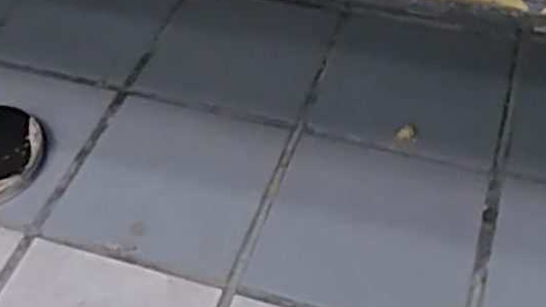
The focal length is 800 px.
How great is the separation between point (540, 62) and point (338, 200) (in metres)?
0.310

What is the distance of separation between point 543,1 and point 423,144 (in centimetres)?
37.2

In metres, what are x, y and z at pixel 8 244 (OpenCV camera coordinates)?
(-0.261, 0.090, 0.790)

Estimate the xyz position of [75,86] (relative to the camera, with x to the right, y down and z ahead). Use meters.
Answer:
(-0.233, -0.079, 0.936)

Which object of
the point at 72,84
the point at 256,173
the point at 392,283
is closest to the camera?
the point at 392,283

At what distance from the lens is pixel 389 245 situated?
77.5cm

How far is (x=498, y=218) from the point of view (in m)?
0.793

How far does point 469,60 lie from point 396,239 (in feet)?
0.894

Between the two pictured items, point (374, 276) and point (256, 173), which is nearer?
point (374, 276)

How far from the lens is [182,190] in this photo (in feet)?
2.719

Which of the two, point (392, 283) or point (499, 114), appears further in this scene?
point (499, 114)

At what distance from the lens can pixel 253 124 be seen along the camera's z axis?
0.890 m

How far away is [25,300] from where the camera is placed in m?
0.751

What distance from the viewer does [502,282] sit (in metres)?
0.747

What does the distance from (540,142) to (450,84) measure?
118 mm

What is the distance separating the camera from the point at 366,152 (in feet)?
2.794

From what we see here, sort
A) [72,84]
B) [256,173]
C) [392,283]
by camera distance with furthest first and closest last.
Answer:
[72,84]
[256,173]
[392,283]

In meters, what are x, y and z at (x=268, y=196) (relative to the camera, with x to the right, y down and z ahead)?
(-0.004, 0.043, 0.820)

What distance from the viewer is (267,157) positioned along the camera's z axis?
0.852m

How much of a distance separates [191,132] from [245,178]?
9.8cm

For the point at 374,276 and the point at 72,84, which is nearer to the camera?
the point at 374,276

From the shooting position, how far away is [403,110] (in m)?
0.879

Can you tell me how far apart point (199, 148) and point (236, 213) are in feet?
0.340
